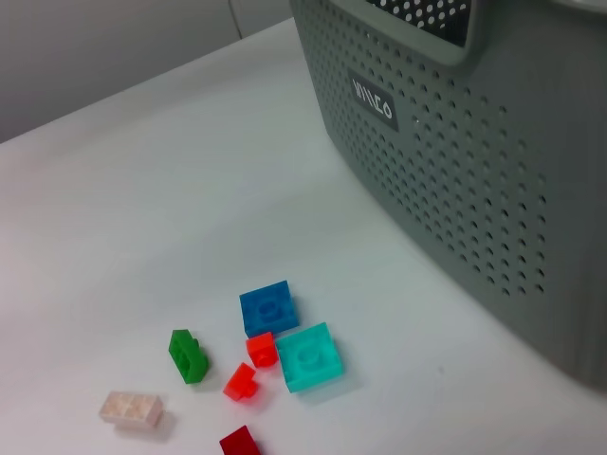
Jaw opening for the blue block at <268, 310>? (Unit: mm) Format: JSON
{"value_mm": 31}
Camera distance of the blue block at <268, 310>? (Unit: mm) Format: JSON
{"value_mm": 351}
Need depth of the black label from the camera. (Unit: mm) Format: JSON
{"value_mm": 313}
